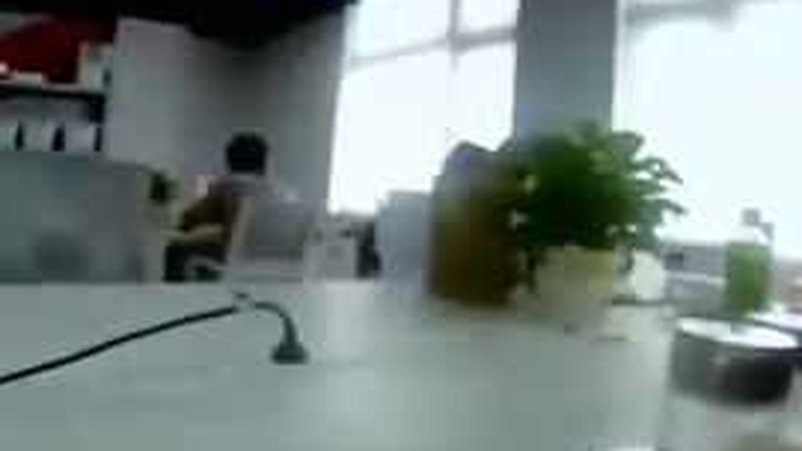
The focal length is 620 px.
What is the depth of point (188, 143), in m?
5.190
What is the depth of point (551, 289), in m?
1.044
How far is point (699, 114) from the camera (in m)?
2.453
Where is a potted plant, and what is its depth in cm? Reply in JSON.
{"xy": [589, 206], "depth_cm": 104.8}
